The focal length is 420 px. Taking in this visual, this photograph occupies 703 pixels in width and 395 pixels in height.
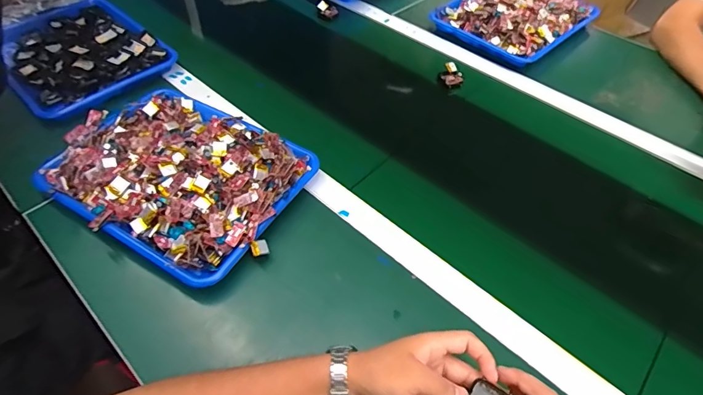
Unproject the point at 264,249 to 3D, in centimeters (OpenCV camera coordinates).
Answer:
(-10.6, 6.3, 51.7)

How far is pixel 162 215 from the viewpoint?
536mm

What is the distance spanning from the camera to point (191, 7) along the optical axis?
4.904 ft

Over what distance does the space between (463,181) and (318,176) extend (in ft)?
2.791

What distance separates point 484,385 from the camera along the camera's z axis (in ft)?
1.274

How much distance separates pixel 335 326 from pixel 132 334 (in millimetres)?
250

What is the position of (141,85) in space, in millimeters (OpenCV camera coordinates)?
(-359, -192, 727)

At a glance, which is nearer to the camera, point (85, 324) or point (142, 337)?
point (142, 337)

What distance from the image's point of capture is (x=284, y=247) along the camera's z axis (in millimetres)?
530

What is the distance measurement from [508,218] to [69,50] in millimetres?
1214

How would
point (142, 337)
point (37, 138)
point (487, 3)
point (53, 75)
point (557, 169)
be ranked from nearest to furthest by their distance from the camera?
point (142, 337) → point (37, 138) → point (53, 75) → point (487, 3) → point (557, 169)

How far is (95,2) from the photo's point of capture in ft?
2.788

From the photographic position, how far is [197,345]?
18.26 inches

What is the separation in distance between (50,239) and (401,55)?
1137 mm

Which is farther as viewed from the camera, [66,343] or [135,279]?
[66,343]

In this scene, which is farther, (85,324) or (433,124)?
(433,124)

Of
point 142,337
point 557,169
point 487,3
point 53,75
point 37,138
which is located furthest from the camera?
point 557,169

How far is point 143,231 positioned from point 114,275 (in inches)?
2.84

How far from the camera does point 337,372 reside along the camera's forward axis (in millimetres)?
384

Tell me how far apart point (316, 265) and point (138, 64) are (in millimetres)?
491

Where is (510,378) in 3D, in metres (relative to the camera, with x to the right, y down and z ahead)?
(0.144, 0.165, 0.386)

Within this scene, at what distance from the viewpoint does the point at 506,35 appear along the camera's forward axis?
816mm

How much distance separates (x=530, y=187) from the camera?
1301 mm
